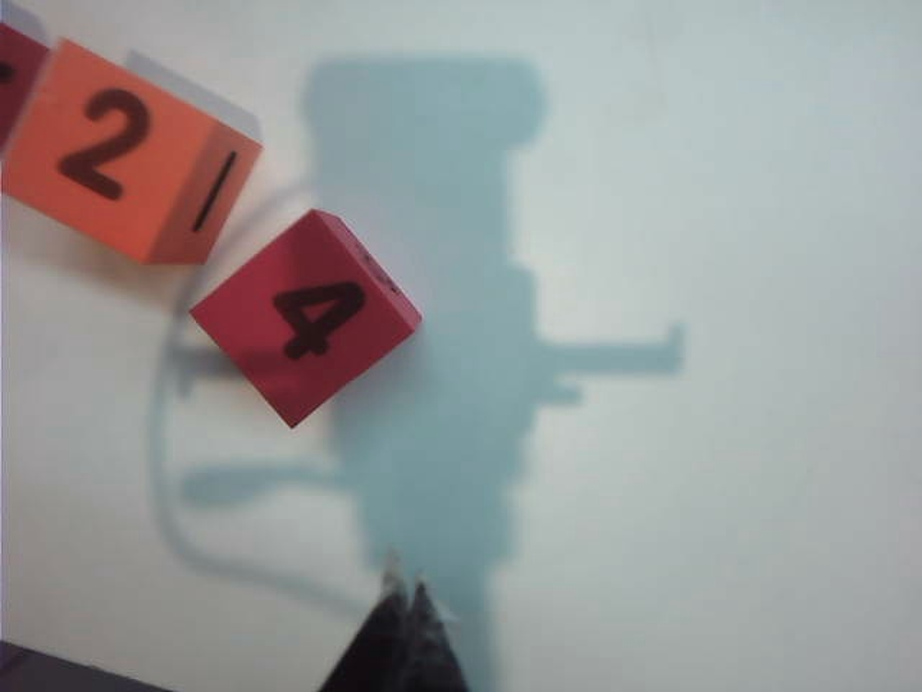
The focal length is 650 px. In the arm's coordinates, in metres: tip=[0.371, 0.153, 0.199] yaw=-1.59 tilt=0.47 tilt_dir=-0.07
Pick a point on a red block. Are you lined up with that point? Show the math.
Red block: at (309, 313)
Spot straight below the gripper: (440, 402)
Offset right in the picture ≈ -0.041 m
Offset up in the picture ≈ 0.036 m
Picture right, in the arm's axes = (cos(yaw), sin(yaw)) = (cos(-1.59), sin(-1.59)) = (-0.019, -1.000)
Picture up, in the arm's axes = (-sin(yaw), cos(yaw)) = (1.000, -0.019)
Move = offset right × picture right + offset up × picture up = -0.041 × (-0.019, -1.000) + 0.036 × (1.000, -0.019) = (0.037, 0.040) m
Target = tip + move = (0.371, 0.153) + (0.037, 0.040) = (0.408, 0.193) m
Distance to move = √(0.037² + 0.040²) = 0.054 m
Lined up (within 0.02 m)? 0.054 ≥ 0.02, so no
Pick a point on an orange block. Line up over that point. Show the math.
Orange block: at (110, 154)
Spot straight below the gripper: (440, 402)
Offset right in the picture ≈ -0.099 m
Offset up in the picture ≈ 0.083 m
Picture right, in the arm's axes = (cos(yaw), sin(yaw)) = (cos(-1.59), sin(-1.59)) = (-0.019, -1.000)
Picture up, in the arm's axes = (-sin(yaw), cos(yaw)) = (1.000, -0.019)
Move = offset right × picture right + offset up × picture up = -0.099 × (-0.019, -1.000) + 0.083 × (1.000, -0.019) = (0.085, 0.097) m
Target = tip + move = (0.371, 0.153) + (0.085, 0.097) = (0.456, 0.250) m
Distance to move = √(0.085² + 0.097²) = 0.129 m
Lined up to begin with (within 0.02 m)? 0.129 ≥ 0.02, so no
